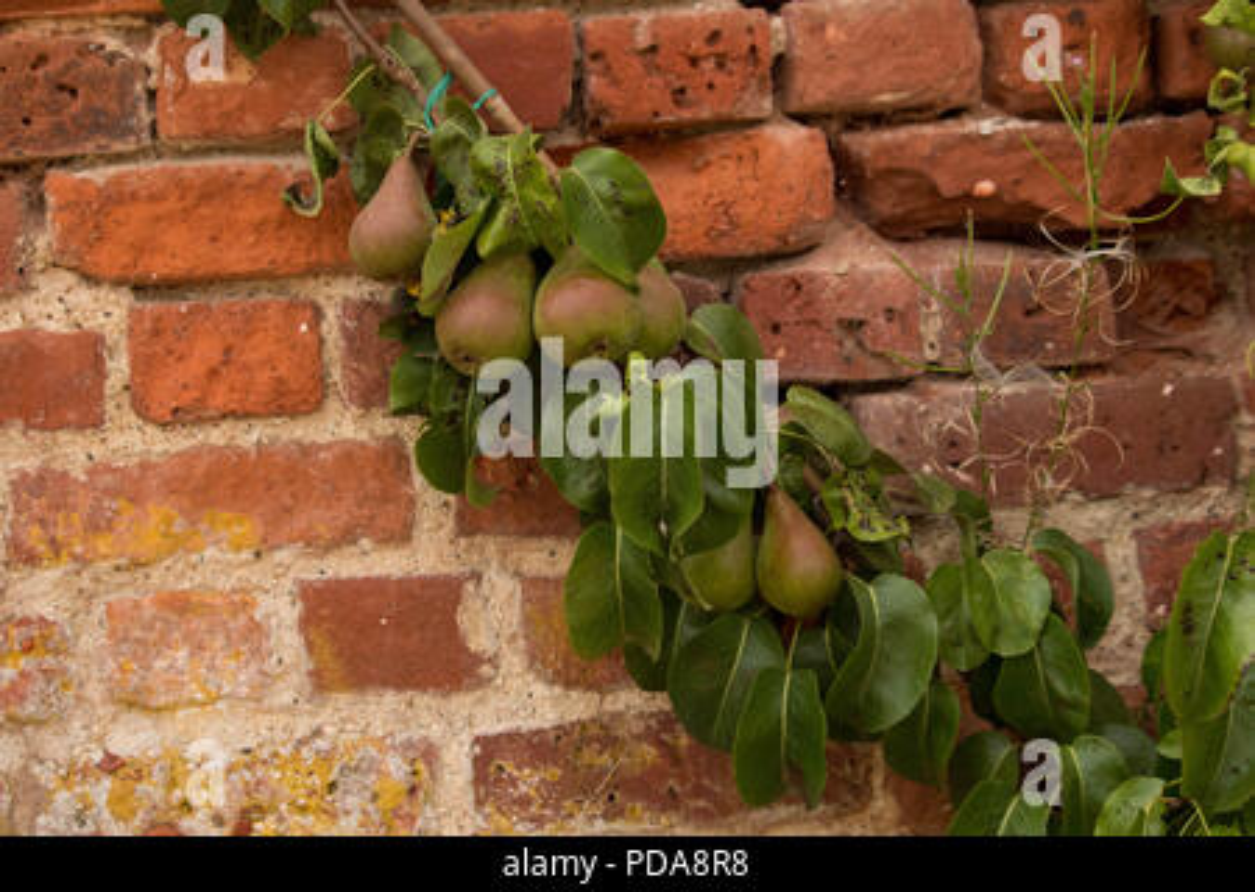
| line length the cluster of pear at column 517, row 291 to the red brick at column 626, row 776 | 0.305 m |
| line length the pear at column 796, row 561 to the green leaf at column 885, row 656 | 0.072 m |
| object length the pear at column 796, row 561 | 0.073 m |
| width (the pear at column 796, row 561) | 0.041 m |
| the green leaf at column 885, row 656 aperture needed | 0.044 m |
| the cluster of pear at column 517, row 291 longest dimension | 0.185 m |
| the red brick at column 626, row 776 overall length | 0.234 m |
